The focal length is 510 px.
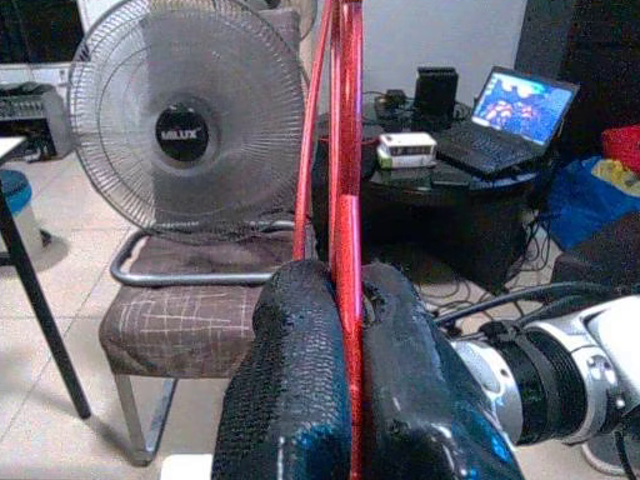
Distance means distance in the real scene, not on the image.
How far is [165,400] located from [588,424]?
113.7 centimetres

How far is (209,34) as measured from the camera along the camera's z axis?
830 millimetres

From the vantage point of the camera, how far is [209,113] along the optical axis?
0.87 m

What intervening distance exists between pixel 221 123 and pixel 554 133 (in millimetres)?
1090

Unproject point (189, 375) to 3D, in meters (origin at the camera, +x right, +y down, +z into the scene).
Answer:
(-0.260, 0.272, 0.995)

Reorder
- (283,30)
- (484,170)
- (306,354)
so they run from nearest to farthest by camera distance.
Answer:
(306,354) → (283,30) → (484,170)

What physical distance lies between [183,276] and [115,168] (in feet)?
0.83

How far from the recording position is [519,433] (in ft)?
0.88

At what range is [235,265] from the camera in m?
1.05

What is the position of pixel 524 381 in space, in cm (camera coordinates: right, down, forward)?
(10.7, 7.5, 26.9)

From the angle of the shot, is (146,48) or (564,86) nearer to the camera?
(146,48)

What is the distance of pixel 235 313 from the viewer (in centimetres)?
97.6

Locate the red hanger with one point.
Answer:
(350,129)

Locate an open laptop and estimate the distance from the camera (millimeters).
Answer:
(506, 116), 1645 millimeters

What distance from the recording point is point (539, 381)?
0.886ft

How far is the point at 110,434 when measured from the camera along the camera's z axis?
1.18 metres

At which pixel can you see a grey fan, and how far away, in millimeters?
[188,116], 851 millimeters

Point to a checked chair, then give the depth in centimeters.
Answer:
(185, 330), 95.5 centimeters

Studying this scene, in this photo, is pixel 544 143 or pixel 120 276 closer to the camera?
pixel 120 276

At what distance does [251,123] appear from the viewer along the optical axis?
2.902 ft

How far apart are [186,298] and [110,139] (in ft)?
1.10
